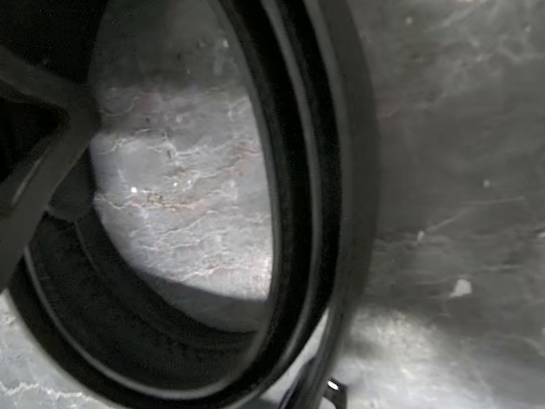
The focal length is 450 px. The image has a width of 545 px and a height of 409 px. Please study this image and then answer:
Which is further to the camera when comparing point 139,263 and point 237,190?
point 139,263

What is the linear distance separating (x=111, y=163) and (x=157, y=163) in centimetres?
2.2

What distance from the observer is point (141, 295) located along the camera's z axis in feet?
0.558

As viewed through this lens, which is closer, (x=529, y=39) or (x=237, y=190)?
(x=529, y=39)

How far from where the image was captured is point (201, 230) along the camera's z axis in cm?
15.7

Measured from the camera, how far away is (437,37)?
0.367 ft

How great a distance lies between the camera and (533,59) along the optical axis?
103 mm

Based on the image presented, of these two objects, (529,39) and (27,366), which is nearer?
(529,39)

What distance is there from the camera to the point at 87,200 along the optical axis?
17.2 cm

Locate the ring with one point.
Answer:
(315,115)

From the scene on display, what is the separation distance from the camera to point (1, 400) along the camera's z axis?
0.772 ft

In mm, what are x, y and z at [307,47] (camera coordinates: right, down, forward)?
(8, -32, 99)

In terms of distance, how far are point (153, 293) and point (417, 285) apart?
98 millimetres

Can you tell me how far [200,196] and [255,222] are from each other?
0.074 feet

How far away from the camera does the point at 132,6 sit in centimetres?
15.2

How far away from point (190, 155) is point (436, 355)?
0.097 metres

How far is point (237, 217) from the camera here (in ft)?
0.489

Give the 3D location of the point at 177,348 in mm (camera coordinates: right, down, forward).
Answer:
(-32, 46, 155)
